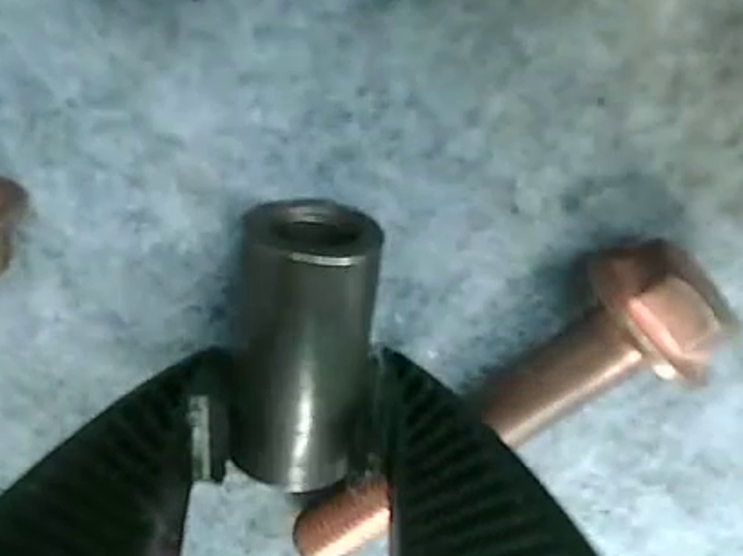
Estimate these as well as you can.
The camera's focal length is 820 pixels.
1. What length does the dark sleeve located at (307,286) have? Give it in millimeters.
40 millimeters
2. What distance is there between the dark sleeve located at (307,286) and the copper bolt located at (587,351)? Give it in millimeters.
37 millimeters
3. What is the depth value of the dark sleeve located at (307,286)? Give it in millimeters.
97 millimeters
4. I want to know how far the copper bolt located at (587,351) is from the camera. Give it in millimeters.
103 millimeters
5. how wide would u say the dark sleeve located at (307,286) is
Give it in millimeters.
18 millimeters
